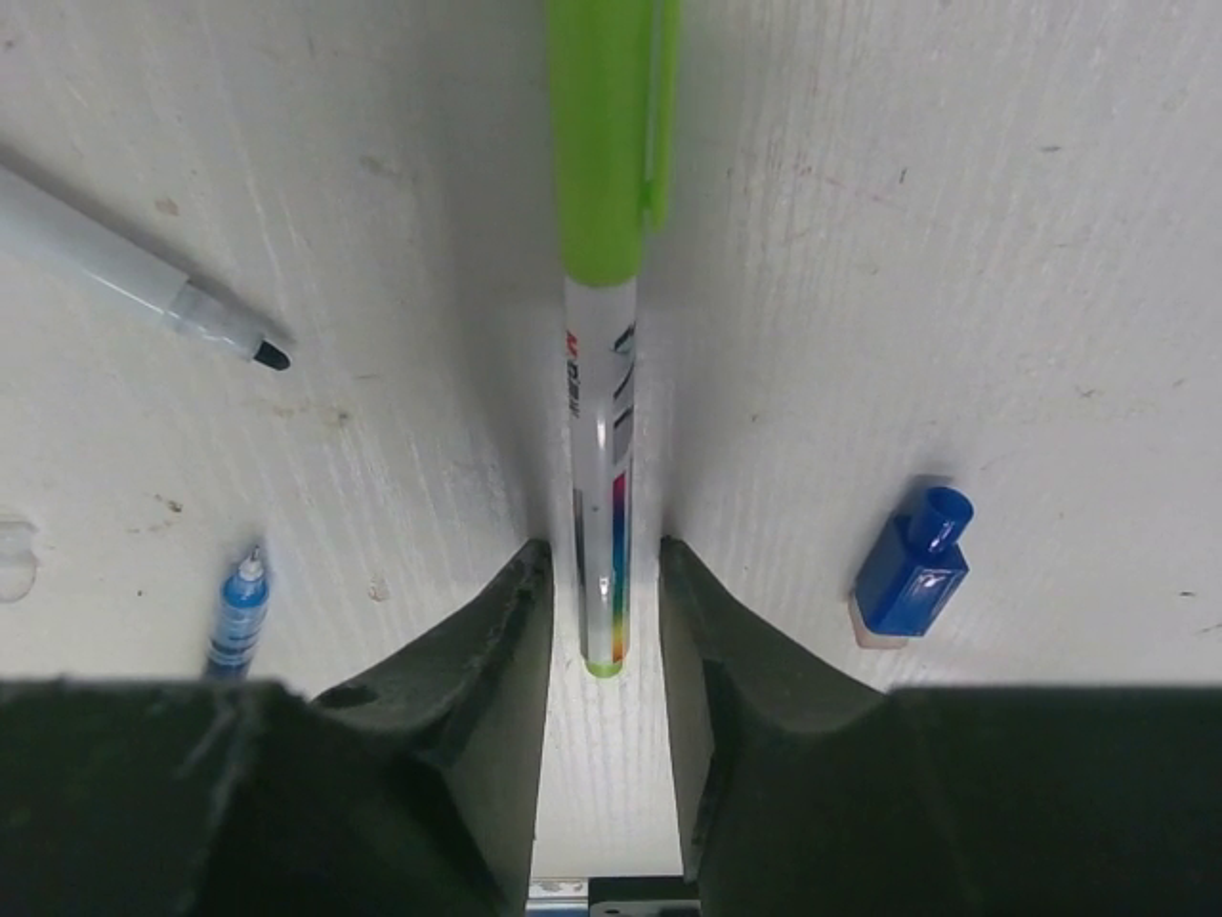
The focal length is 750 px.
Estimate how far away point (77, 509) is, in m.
0.138
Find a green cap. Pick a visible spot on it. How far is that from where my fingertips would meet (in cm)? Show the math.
Where the fingertips would meet: at (606, 551), depth ≈ 14.9 cm
Green cap: at (608, 46), depth ≈ 8.0 cm
Ahead = object depth - fingertip depth = 8.0 - 14.9 = -6.9 cm
Right of the fingertips ≈ 0.1 cm
Down from the fingertips ≈ -6.3 cm
Distance = sqrt(ahead^2 + right^2 + down^2) = sqrt((-6.9)^2 + 0.1^2 + (-6.3)^2) = 9.3 cm
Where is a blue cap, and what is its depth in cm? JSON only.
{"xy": [913, 568], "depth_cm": 13.8}
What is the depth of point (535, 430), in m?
0.127
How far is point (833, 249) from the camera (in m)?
0.104
